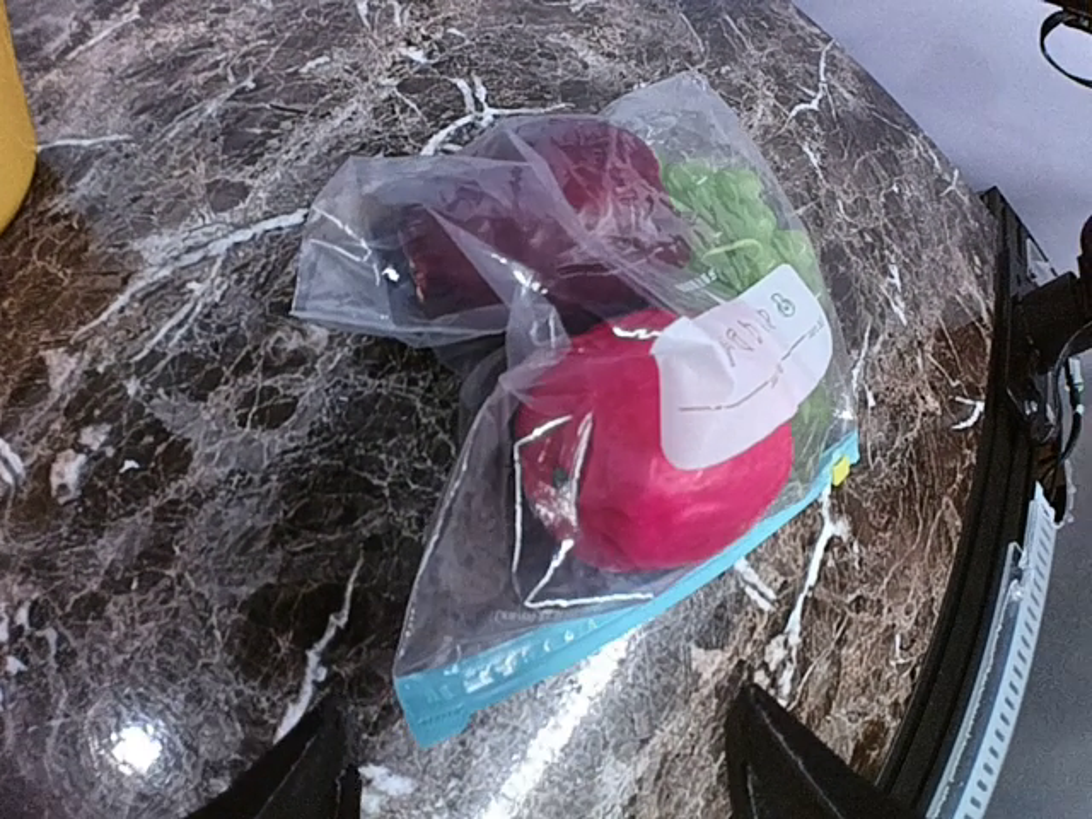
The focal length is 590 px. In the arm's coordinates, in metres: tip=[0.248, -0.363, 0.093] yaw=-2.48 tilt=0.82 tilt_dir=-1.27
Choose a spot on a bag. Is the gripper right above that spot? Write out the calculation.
Bag: at (666, 413)
Spot straight below the gripper: (491, 696)
Gap right in the image: about 0.028 m
Gap up in the image: about 0.061 m
Image right, in the arm's axes = (cos(yaw), sin(yaw)) = (cos(-2.48), sin(-2.48)) = (-0.789, -0.614)
Image up, in the arm's axes = (-sin(yaw), cos(yaw)) = (0.614, -0.789)
Move = gap right * image right + gap up * image up = 0.028 * (-0.789, -0.614) + 0.061 * (0.614, -0.789) = (0.015, -0.065) m
Goal = tip + move = (0.248, -0.363) + (0.015, -0.065) = (0.263, -0.428) m
Distance to move = sqrt(0.015^2 + (-0.065)^2) = 0.067 m
Lined up (within 0.02 m)? 0.067 >= 0.02, so no
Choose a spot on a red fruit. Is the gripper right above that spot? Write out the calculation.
Red fruit: at (635, 512)
Spot straight below the gripper: (491, 696)
Gap right in the image: about 0.026 m
Gap up in the image: about 0.041 m
Image right, in the arm's axes = (cos(yaw), sin(yaw)) = (cos(-2.48), sin(-2.48)) = (-0.789, -0.614)
Image up, in the arm's axes = (-sin(yaw), cos(yaw)) = (0.614, -0.789)
Move = gap right * image right + gap up * image up = 0.026 * (-0.789, -0.614) + 0.041 * (0.614, -0.789) = (0.005, -0.048) m
Goal = tip + move = (0.248, -0.363) + (0.005, -0.048) = (0.253, -0.411) m
Distance to move = sqrt(0.005^2 + (-0.048)^2) = 0.048 m
Lined up (within 0.02 m)? 0.048 >= 0.02, so no
